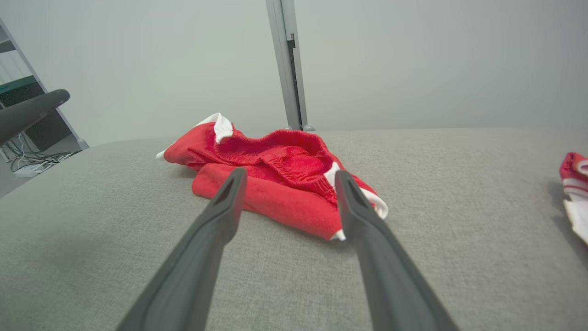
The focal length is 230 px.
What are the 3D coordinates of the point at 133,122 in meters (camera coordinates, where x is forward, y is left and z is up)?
(0.834, 0.605, 0.158)

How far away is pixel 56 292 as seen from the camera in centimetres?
19.7

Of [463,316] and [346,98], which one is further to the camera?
[346,98]

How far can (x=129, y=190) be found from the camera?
31.6 cm

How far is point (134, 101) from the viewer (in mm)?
777

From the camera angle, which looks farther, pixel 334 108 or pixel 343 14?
pixel 334 108

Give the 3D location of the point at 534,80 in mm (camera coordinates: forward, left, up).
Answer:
(488, -563, 193)

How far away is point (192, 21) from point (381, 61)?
0.510 meters

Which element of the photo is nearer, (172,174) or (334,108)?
(172,174)

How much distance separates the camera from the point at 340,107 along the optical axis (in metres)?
0.642

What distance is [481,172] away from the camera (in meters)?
0.246

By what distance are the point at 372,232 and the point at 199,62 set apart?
2.379 feet

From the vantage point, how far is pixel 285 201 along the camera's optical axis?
197 millimetres

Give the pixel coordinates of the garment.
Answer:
[280, 184]

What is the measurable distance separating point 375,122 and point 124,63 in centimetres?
80.9

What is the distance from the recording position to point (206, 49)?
2.055ft

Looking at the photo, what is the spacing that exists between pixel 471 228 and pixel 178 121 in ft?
2.772

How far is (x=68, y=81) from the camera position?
2.551 feet
